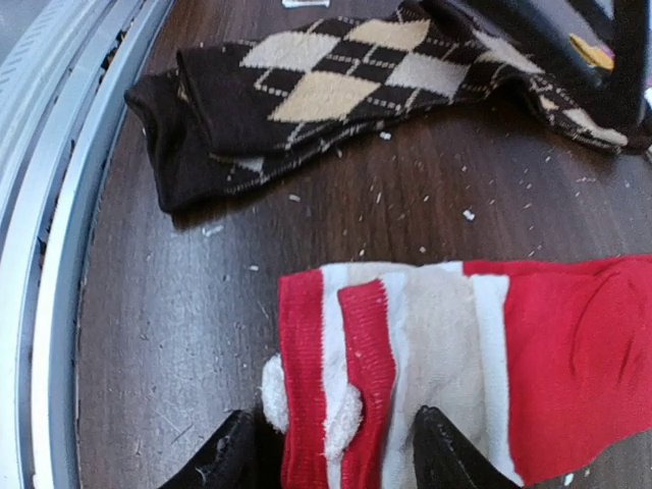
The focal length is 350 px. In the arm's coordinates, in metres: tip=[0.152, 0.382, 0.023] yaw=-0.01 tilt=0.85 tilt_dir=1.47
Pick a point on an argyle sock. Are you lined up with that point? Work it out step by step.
Argyle sock: at (248, 109)
Spot straight below the gripper: (336, 428)
Offset right in the picture ~ -0.035 m
Offset up in the picture ~ 0.119 m
Picture right, in the arm's axes = (cos(yaw), sin(yaw)) = (cos(-0.01), sin(-0.01)) = (1.000, -0.010)
Picture up, in the arm's axes = (-sin(yaw), cos(yaw)) = (0.010, 1.000)
Move = offset right * picture right + offset up * picture up = -0.035 * (1.000, -0.010) + 0.119 * (0.010, 1.000) = (-0.034, 0.119) m
Target = tip + move = (0.152, 0.382) + (-0.034, 0.119) = (0.118, 0.501) m
Length of the move = sqrt((-0.034)**2 + 0.119**2) = 0.124 m
Lined up (within 0.02 m)? 0.124 >= 0.02, so no
